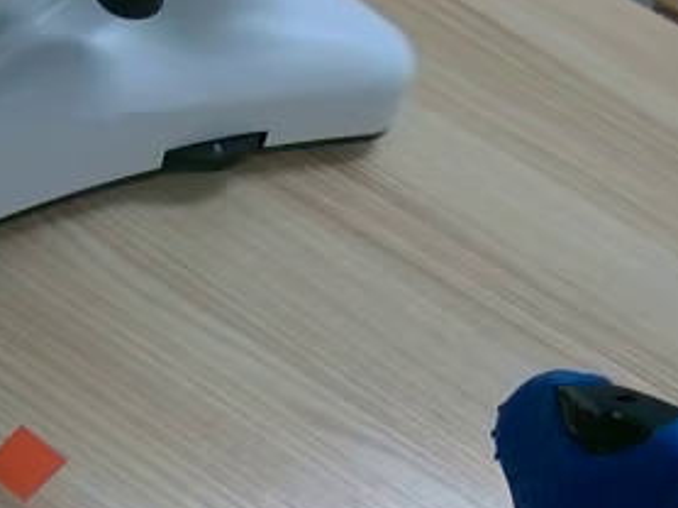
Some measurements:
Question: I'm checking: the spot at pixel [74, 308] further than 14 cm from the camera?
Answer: yes

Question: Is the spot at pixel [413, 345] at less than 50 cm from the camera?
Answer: yes

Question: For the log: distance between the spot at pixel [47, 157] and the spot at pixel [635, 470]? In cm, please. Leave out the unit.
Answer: 25.8

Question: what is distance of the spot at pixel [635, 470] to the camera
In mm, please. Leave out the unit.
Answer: 97

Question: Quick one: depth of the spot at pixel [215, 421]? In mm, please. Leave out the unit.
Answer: 317

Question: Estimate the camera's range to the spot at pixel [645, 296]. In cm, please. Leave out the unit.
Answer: 41.4

